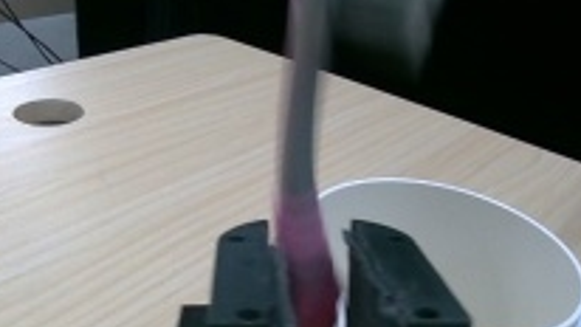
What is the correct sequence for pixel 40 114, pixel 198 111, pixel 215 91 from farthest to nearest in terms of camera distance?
pixel 215 91 → pixel 198 111 → pixel 40 114

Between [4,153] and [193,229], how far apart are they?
0.143 meters

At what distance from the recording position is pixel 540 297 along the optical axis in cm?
17.6

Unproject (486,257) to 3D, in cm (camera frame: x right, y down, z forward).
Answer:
(6.1, 3.0, 19.4)

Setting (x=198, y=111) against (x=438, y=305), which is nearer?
(x=438, y=305)

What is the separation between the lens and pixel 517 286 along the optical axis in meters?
0.185

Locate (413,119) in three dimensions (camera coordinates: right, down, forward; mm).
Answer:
(97, -34, 503)

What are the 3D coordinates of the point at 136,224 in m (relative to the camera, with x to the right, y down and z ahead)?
(-0.083, 0.033, 0.326)

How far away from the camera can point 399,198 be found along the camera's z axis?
0.642 ft

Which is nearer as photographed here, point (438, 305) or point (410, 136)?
point (438, 305)

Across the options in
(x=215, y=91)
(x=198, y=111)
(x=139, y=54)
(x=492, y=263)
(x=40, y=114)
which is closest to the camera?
(x=492, y=263)

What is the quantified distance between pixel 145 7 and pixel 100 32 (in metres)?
0.192

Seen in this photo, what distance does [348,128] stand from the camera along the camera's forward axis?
47.0 centimetres

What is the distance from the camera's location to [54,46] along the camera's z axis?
177.7 centimetres

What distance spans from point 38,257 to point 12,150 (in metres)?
0.119

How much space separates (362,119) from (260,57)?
6.14 inches

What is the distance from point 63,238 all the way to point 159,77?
245mm

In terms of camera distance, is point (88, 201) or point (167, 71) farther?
point (167, 71)

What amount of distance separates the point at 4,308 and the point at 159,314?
0.219 feet

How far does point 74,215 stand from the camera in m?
0.326

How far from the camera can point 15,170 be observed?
360 mm

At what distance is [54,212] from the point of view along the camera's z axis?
325mm

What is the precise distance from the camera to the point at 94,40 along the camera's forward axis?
1453 millimetres
